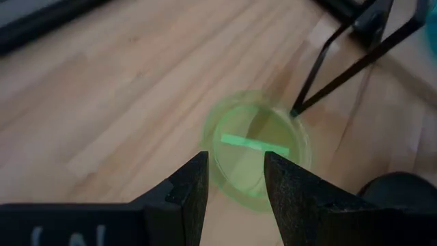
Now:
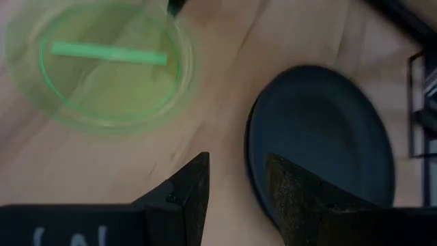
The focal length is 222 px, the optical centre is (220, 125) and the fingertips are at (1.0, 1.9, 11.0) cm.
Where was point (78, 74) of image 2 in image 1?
[235, 158]
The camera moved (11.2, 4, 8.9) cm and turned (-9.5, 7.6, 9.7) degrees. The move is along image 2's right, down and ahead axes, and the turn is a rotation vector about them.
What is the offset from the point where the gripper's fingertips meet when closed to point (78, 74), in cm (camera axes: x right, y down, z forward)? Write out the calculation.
Match in image 1: (235, 158)
Lens distortion: small
Corrected for the turn = (235, 158) rotated by (9.5, -7.6, -9.7) degrees = (208, 121)
Parallax in x = 208 - 78 = 130 px
Pixels from centre = 208 - 220 = -12 px
Depth = (focal length * move right - pixels from centre * move ahead) / parallax = (222 * 11.2 - (-12) * 8.9) / 130 = (2486.4 - (-106.8)) / 130 = 2593.2 / 130 = 19.9 cm
Right of the camera ≈ -12.9 cm
Down from the camera ≈ -4.7 cm
Offset = (right, down, depth) - fingertips = (-12.9, -4.7, 19.9) - (1.0, 1.9, 11.0) = (-13.9, -6.6, 8.9) cm
If I closed now, would that point be between the fingertips? no
